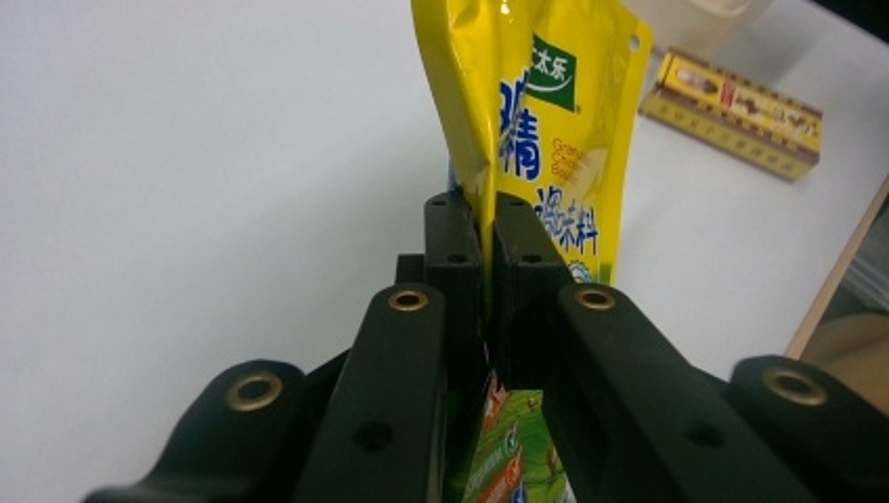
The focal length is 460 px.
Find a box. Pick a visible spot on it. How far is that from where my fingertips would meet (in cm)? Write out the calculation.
Where the fingertips would meet: pixel (464, 232), depth ≈ 10.8 cm
Box: pixel (751, 120), depth ≈ 31.5 cm
Forward = object depth − fingertip depth = 31.5 − 10.8 = 20.7 cm
Right of the fingertips ≈ 21.0 cm
Down from the fingertips ≈ -8.7 cm
Straight-line distance = √(forward² + right² + down²) = √(20.7² + 21.0² + (-8.7)²) = 30.7 cm
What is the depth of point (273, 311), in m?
0.22
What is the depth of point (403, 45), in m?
0.34
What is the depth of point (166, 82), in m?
0.28
